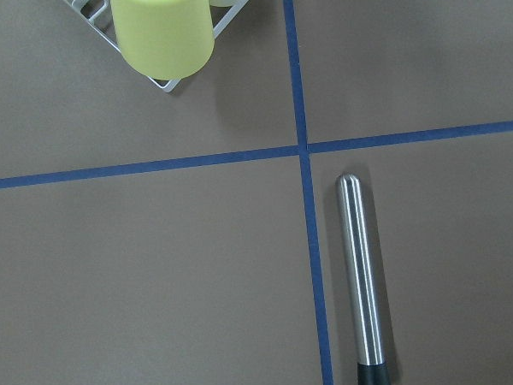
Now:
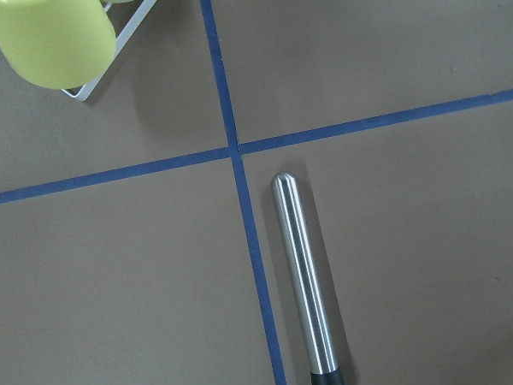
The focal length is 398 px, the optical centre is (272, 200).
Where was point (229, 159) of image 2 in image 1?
[297, 157]
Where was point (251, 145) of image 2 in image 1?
[319, 146]
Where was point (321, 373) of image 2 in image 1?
[368, 364]
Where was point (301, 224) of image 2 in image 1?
[361, 223]
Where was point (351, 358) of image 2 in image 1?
[396, 355]
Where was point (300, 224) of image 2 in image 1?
[360, 223]
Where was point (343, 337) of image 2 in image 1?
[390, 334]
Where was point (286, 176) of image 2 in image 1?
[352, 177]
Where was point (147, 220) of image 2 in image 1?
[216, 206]
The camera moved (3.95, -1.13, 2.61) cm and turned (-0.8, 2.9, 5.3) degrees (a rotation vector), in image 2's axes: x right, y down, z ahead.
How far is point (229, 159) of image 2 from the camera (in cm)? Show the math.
In image 1: (297, 157)
Lens distortion: small
Without the rotation = (297, 157) rotated by (0.8, -2.9, -5.3) degrees = (273, 150)
Parallax in x = 273 - 229 = 44 px
Pixels from centre = 273 - 272 = 1 px
Depth = (focal length * move right - pixels from centre * move ahead) / parallax = (398 * 3.95 - 1 * 2.61) / 44 = (1572.1 - 2.61) / 44 = 1569.49 / 44 = 35.7 cm
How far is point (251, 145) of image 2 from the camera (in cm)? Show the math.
In image 1: (319, 146)
Lens distortion: small
Without the rotation = (319, 146) rotated by (0.8, -2.9, -5.3) degrees = (293, 137)
Parallax in x = 293 - 251 = 42 px
Pixels from centre = 293 - 272 = 21 px
Depth = (focal length * move right - pixels from centre * move ahead) / parallax = (398 * 3.95 - 21 * 2.61) / 42 = (1572.1 - 54.81) / 42 = 1517.29 / 42 = 36.1 cm
